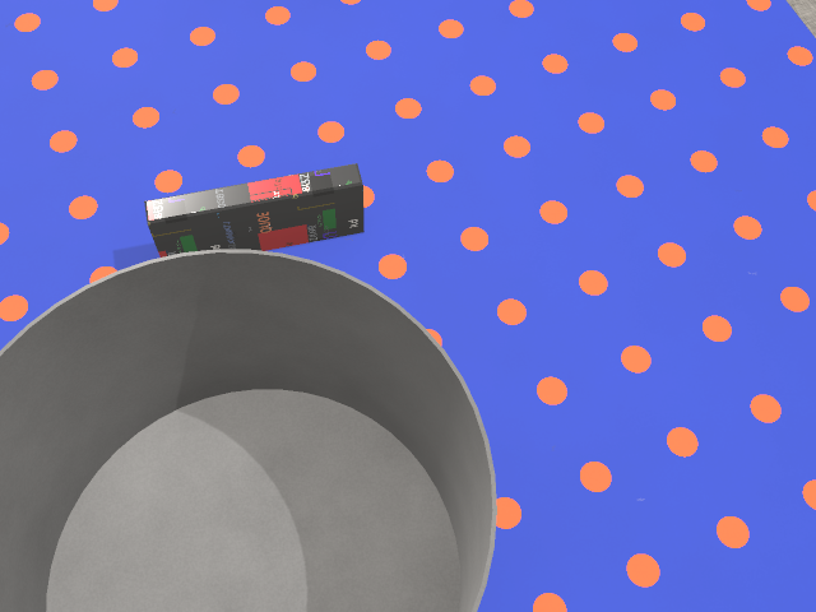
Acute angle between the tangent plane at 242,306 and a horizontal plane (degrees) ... 90
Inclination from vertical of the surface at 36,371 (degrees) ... 0
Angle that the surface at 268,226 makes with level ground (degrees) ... 90
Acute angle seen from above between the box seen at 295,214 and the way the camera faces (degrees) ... 74
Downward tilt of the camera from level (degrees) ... 62
